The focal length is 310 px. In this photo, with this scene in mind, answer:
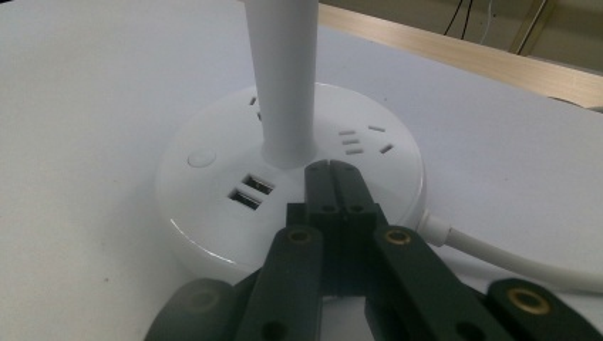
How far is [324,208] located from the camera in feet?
0.262

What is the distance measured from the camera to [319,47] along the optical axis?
0.263 m

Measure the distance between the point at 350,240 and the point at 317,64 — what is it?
19.4 cm

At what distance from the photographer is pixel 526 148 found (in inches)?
6.90

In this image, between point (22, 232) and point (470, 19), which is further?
point (470, 19)

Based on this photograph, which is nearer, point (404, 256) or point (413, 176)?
point (404, 256)

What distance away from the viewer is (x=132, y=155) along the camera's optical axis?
17.7cm

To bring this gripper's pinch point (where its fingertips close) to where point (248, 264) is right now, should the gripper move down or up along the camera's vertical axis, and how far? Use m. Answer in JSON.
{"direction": "down", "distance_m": 0.024}

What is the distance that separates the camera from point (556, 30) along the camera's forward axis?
1018mm

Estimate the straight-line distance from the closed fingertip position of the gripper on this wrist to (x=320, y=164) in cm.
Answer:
1.5

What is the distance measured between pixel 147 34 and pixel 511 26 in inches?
49.07

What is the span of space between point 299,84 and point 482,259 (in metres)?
0.094

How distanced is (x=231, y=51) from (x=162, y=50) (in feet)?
0.200

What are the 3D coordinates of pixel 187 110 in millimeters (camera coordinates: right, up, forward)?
(-76, 40, 206)

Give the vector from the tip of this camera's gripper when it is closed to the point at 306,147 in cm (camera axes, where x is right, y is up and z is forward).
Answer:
(-0.7, 1.6, 1.1)

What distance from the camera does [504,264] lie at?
0.116 m

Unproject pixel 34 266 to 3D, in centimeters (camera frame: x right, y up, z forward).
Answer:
(-11.3, -4.1, 13.1)

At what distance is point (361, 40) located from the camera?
0.882 feet

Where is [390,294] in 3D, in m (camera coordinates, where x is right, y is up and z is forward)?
(0.018, -0.025, 0.062)

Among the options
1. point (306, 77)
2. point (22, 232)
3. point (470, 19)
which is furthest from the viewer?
point (470, 19)

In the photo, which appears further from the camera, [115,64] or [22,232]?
[115,64]

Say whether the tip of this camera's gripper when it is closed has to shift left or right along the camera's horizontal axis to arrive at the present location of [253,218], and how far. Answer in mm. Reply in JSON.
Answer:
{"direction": "left", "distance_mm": 26}

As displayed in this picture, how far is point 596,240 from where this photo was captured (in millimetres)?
135

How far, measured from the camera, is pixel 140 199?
6.07 inches

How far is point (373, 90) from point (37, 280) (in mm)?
209

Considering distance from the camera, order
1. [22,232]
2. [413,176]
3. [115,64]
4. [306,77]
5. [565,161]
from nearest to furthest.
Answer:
[306,77]
[413,176]
[22,232]
[565,161]
[115,64]

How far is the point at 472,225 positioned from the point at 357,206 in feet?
0.298
